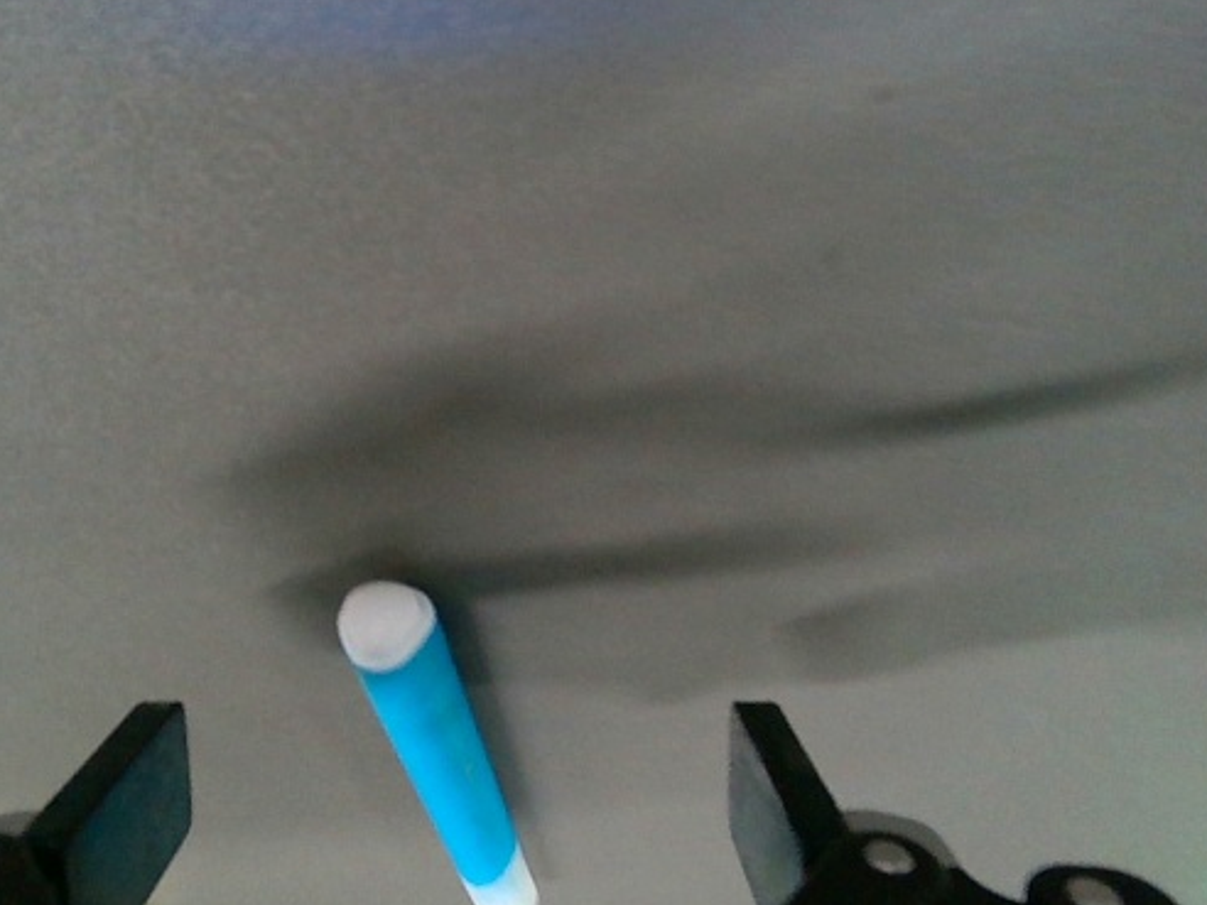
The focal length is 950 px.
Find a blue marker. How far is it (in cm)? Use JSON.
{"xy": [393, 643], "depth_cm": 14.1}
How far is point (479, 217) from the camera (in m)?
0.102
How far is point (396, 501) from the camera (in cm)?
13.7
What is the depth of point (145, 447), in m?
0.133
